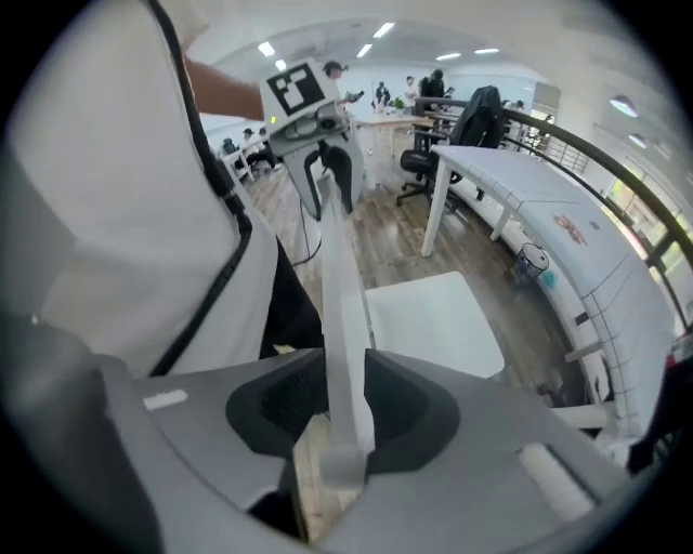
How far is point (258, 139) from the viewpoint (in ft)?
9.981

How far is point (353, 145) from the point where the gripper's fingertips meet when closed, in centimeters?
24.2

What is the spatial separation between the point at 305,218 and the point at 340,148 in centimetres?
172.5

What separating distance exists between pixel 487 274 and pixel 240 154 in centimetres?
468.4

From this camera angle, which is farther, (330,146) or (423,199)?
(423,199)

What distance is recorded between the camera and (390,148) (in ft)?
8.929

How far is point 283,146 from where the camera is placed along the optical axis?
0.561 feet

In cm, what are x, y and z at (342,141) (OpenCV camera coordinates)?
(-0.5, -17.5, 18.7)

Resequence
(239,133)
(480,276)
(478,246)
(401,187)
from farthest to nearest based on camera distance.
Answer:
(239,133) > (401,187) > (478,246) > (480,276)

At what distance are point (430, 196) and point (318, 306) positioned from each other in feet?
5.018

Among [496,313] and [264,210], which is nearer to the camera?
[496,313]

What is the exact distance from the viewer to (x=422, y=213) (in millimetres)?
1509

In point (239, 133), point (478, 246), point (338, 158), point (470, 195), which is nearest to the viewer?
point (338, 158)

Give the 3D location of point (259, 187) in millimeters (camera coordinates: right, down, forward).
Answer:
(-1777, -1710, 2908)

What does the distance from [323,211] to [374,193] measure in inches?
75.61

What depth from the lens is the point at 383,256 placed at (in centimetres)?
125.9

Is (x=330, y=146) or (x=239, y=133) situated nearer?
(x=330, y=146)

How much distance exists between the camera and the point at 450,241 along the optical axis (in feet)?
4.059

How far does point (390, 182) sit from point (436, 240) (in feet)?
3.979

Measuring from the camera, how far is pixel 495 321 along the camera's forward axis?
794mm

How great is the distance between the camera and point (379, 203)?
1723 millimetres

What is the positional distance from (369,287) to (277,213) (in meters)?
1.645

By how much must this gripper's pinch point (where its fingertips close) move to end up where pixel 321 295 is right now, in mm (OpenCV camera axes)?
(-173, 122, 1039)

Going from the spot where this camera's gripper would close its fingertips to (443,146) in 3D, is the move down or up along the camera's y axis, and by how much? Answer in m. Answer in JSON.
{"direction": "up", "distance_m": 0.666}

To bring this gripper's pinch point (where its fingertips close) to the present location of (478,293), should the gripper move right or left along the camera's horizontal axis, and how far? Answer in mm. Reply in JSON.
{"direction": "right", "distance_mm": 900}

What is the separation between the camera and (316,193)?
211mm

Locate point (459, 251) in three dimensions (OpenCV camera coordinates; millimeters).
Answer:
(914, -159, 1163)
